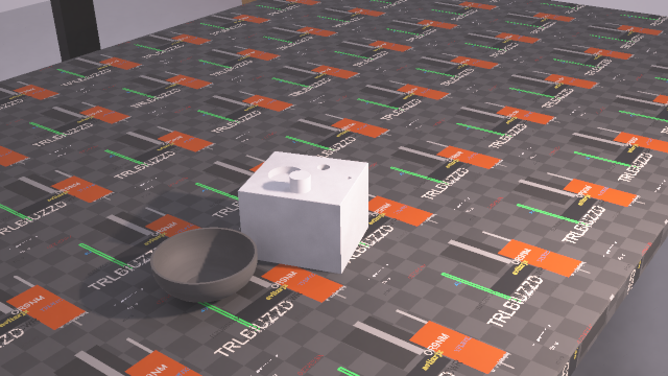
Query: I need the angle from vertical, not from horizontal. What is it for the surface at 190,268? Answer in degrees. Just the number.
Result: 58
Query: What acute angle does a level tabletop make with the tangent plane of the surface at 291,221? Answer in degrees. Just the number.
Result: 90
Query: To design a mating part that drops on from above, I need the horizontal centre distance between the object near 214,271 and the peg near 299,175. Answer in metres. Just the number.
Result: 0.11
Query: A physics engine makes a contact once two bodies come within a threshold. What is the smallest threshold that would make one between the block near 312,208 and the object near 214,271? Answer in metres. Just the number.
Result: 0.01
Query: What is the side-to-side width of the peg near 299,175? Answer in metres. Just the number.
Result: 0.02
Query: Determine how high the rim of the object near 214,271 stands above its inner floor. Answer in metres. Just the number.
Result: 0.04
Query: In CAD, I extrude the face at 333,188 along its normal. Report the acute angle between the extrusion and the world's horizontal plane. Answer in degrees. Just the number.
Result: 90
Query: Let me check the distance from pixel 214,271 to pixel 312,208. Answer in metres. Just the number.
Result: 0.12
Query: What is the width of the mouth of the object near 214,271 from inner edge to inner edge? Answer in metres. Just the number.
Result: 0.10
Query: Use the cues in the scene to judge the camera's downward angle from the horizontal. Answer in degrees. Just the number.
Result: 28
